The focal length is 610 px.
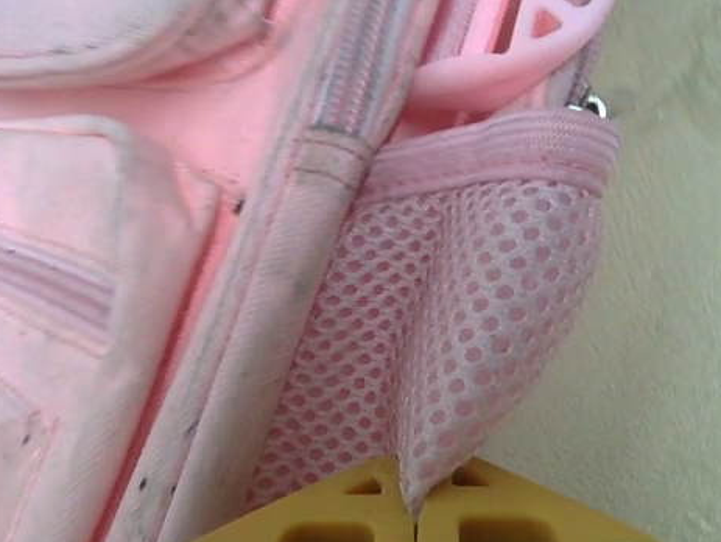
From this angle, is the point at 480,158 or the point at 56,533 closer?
the point at 480,158

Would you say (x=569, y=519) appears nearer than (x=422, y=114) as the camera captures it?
Yes

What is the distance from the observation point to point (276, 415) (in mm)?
96

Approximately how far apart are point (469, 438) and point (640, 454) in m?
0.088

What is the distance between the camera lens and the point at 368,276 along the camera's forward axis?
0.094 metres

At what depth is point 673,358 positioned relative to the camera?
5.59 inches

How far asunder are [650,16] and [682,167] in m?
0.047

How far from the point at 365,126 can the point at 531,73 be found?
0.026 metres

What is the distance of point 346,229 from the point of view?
95 mm

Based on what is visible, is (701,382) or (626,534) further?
(701,382)

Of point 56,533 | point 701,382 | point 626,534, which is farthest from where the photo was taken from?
point 701,382

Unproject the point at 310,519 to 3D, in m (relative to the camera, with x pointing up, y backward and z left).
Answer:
(-0.029, -0.073, 0.006)

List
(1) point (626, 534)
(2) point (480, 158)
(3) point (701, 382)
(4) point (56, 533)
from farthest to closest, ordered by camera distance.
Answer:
(3) point (701, 382) > (4) point (56, 533) > (2) point (480, 158) > (1) point (626, 534)

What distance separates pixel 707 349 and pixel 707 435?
0.78 inches

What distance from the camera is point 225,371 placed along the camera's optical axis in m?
0.091

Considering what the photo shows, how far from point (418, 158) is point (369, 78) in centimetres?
1.5

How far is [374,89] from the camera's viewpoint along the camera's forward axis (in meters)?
0.093

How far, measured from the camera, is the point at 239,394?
90mm

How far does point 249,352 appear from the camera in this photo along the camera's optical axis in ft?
0.297

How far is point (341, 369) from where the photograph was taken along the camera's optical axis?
0.095 m

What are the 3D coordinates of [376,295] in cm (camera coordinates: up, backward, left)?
(-0.4, -9.3, -0.2)

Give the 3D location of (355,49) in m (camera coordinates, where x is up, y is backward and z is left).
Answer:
(0.034, -0.093, 0.001)
